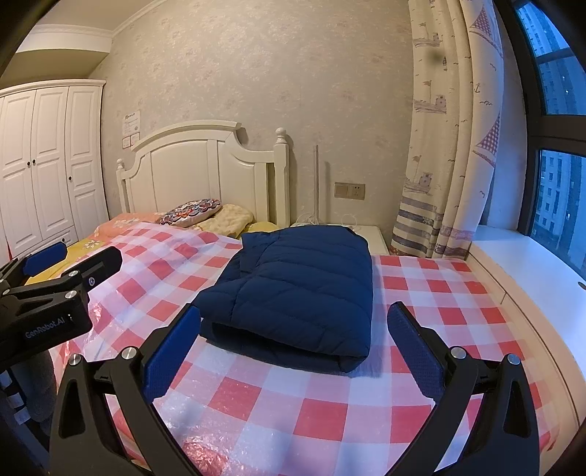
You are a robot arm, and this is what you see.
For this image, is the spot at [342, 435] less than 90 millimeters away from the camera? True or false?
False.

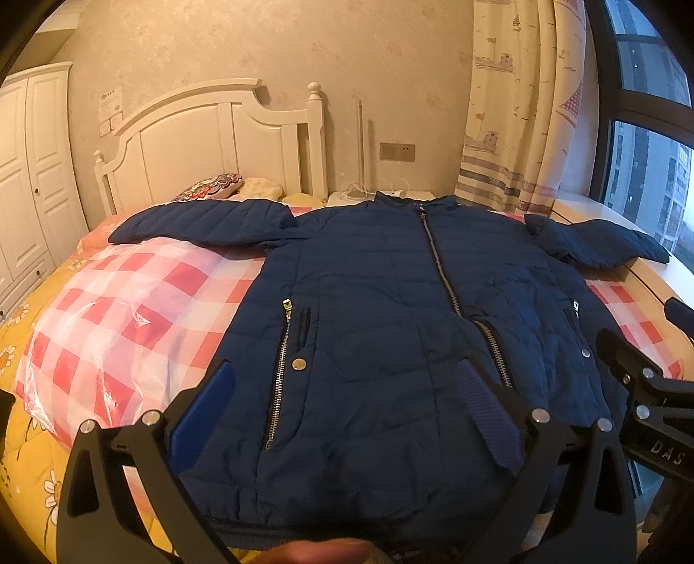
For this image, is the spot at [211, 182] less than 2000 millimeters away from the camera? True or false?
True.

